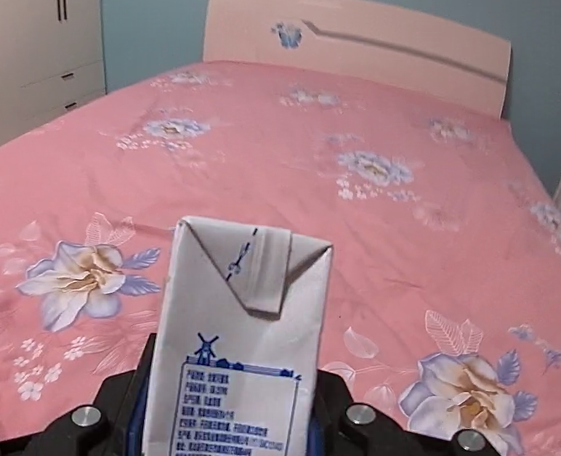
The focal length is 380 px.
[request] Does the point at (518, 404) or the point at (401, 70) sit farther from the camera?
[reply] The point at (401, 70)
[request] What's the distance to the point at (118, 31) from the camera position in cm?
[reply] 226.5cm
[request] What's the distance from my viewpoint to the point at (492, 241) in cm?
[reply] 77.0cm
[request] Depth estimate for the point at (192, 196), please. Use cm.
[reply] 76.7cm
